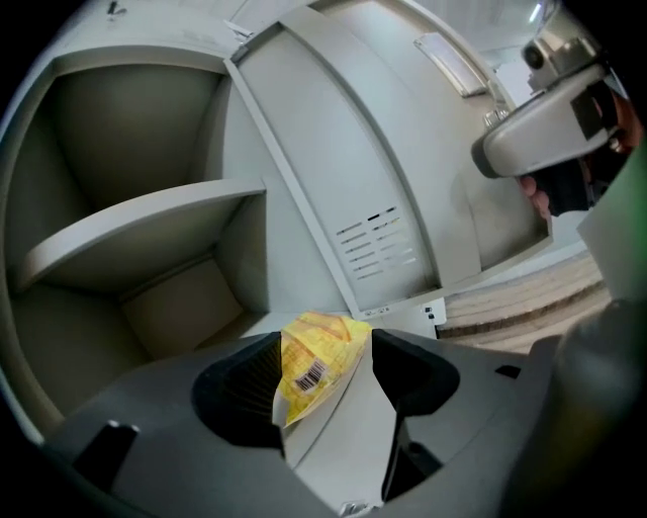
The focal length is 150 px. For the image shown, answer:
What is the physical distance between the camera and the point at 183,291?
0.312m

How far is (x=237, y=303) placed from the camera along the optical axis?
0.422 meters

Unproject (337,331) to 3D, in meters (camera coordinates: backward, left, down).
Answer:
(-0.130, -0.011, 0.067)

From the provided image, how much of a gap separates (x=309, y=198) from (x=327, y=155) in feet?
0.151

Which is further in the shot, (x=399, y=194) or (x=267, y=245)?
(x=267, y=245)

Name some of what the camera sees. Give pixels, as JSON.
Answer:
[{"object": "packet", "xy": [315, 365]}]

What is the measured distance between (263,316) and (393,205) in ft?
1.089

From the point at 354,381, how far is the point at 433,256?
143 millimetres

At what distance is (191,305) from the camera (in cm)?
32.0

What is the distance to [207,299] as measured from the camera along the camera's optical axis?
357 millimetres

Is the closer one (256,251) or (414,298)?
(414,298)

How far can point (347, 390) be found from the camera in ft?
0.391

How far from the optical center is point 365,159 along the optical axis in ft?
0.397

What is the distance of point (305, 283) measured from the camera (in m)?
0.217

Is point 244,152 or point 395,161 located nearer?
point 395,161

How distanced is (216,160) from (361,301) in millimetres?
337

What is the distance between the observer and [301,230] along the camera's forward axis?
0.180 m

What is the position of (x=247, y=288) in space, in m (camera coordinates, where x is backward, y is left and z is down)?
(-0.340, 0.186, 0.075)
